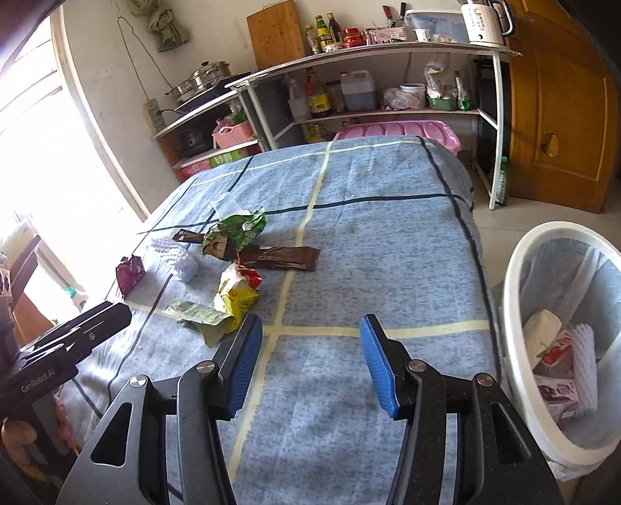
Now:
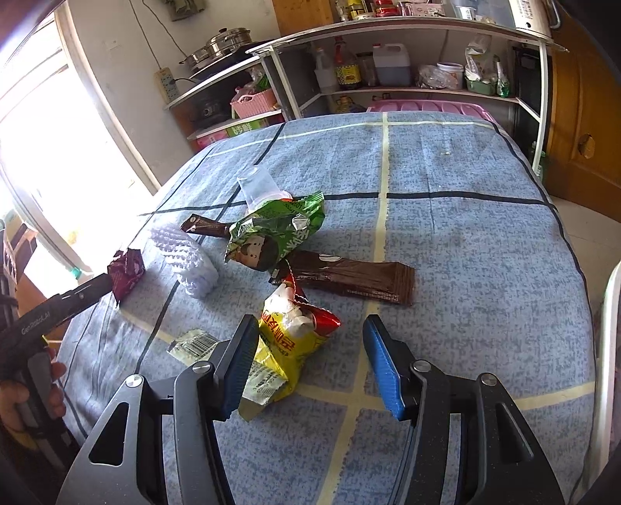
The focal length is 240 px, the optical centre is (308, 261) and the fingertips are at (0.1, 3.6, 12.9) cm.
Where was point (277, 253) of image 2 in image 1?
[236, 248]
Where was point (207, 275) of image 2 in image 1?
[190, 265]
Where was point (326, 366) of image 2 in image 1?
[259, 311]
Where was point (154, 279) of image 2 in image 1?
[152, 276]
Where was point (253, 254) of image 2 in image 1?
[220, 249]
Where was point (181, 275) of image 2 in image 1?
[173, 265]
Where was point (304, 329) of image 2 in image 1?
[242, 284]
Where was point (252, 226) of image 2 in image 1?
[217, 228]
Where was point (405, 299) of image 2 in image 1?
[310, 267]
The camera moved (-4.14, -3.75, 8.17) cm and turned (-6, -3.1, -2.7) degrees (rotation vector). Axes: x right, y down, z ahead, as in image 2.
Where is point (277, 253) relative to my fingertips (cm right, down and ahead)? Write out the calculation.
Same point in image 1: (236, 248)
Lens distortion: small
Without the rotation = (236, 248) rotated by (6, 3.1, 2.7) degrees = (250, 220)
Disparity in y = 220 − 253 = -33 px
Pixels from centre = 220 − 261 = -41 px
Depth = (focal length × move down − pixels from centre × move ahead) / disparity = (240 × (-3.75) − (-41) × 8.17) / (-33) = (-900 − (-334.97)) / (-33) = -565.03 / (-33) = 17.1 cm
Right of the camera = (x − centre x) × depth / focal length = (277 − 308) × 17.1 / 240 = -2.2 cm
Down from the camera = (y − centre y) × depth / focal length = (253 − 261) × 17.1 / 240 = -0.6 cm
Offset = (right, down, depth) − fingertips = (-2.2, -0.6, 17.1) − (0.1, 3.6, 12.9) = (-2.3, -4.2, 4.2) cm
Between the fingers? no
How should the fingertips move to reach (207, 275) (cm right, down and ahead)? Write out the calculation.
Same point in image 1: (190, 265)
Lens distortion: small
Without the rotation = (190, 265) rotated by (6, 3.1, 2.7) degrees = (206, 235)
Disparity in y = 235 − 275 = -40 px
Pixels from centre = 235 − 261 = -26 px
Depth = (focal length × move down − pixels from centre × move ahead) / disparity = (240 × (-3.75) − (-26) × 8.17) / (-40) = (-900 − (-212.42)) / (-40) = -687.58 / (-40) = 17.2 cm
Right of the camera ≈ -7.8 cm
Down from the camera ≈ 1.0 cm
Offset = (right, down, depth) − fingertips = (-7.8, 1.0, 17.2) − (0.1, 3.6, 12.9) = (-7.9, -2.6, 4.3) cm
Between the fingers? no
